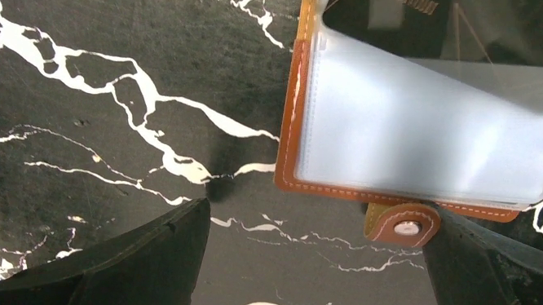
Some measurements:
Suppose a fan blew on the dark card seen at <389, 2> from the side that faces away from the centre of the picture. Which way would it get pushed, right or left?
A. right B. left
B
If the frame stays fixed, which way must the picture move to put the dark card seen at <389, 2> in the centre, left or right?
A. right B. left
B
